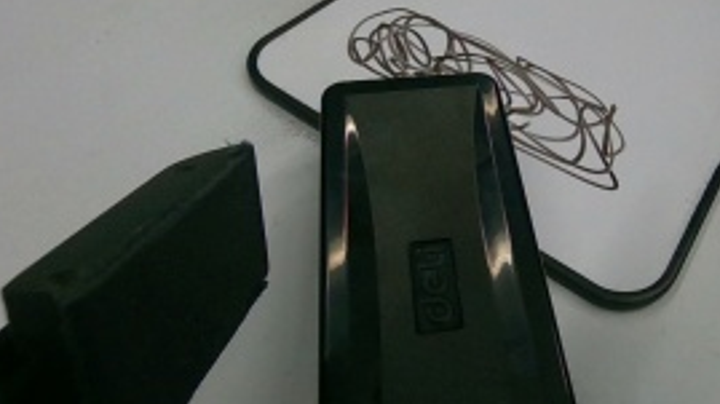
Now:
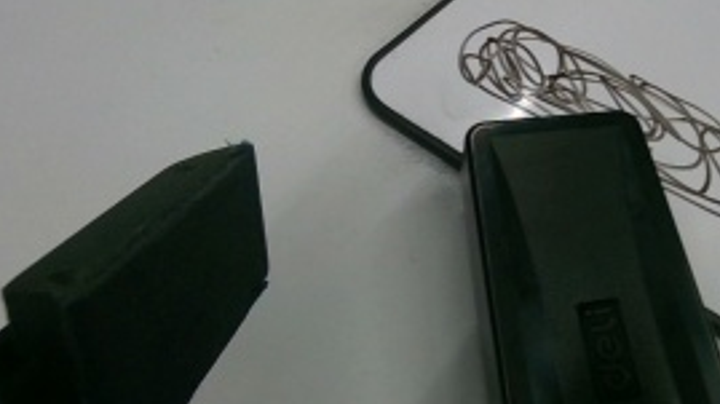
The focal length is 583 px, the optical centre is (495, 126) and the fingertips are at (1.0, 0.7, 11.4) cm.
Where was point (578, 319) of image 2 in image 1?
[407, 256]
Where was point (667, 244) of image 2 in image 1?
[510, 193]
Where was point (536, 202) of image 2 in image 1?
[382, 152]
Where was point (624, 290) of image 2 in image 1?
[459, 231]
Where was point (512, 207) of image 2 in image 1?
[357, 157]
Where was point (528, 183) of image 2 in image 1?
[376, 136]
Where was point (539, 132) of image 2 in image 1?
[393, 91]
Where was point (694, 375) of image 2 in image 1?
[518, 311]
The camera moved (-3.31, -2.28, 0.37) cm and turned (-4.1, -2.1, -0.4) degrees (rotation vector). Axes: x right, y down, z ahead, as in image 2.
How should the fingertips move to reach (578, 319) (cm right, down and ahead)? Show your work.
Match in image 1: (407, 256)
Lens distortion: small
Without the rotation = (407, 256) rotated by (4.1, 2.1, 0.4) degrees = (429, 212)
Shift in x = 429 - 578 = -149 px
Pixels from centre = 429 - 495 = -66 px
Depth = (focal length × move right - pixels from centre × move ahead) / shift = (583 × (-3.31) - (-66) × 0.37) / (-149) = (-1929.73 - (-24.42)) / (-149) = -1905.31 / (-149) = 12.8 cm
Right of the camera = (x - centre x) × depth / focal length = (578 - 495) × 12.8 / 583 = 1.8 cm
Down from the camera = (y - centre y) × depth / focal length = (319 - 126) × 12.8 / 583 = 4.2 cm
Offset = (right, down, depth) - fingertips = (1.8, 4.2, 12.8) - (1.0, 0.7, 11.4) = (0.8, 3.5, 1.4) cm
If I closed now, would that point be between the fingertips? no
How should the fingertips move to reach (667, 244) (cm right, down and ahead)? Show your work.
Match in image 1: (510, 193)
Lens distortion: small
Without the rotation = (510, 193) rotated by (4.1, 2.1, 0.4) degrees = (531, 151)
Shift in x = 531 - 667 = -136 px
Pixels from centre = 531 - 495 = 36 px
Depth = (focal length × move right - pixels from centre × move ahead) / shift = (583 × (-3.31) - 36 × 0.37) / (-136) = (-1929.73 - 13.32) / (-136) = -1943.05 / (-136) = 14.3 cm
Right of the camera = (x - centre x) × depth / focal length = (667 - 495) × 14.3 / 583 = 4.2 cm
Down from the camera = (y - centre y) × depth / focal length = (244 - 126) × 14.3 / 583 = 2.9 cm
Offset = (right, down, depth) - fingertips = (4.2, 2.9, 14.3) - (1.0, 0.7, 11.4) = (3.2, 2.2, 2.9) cm
If I closed now, would that point be between the fingertips? no
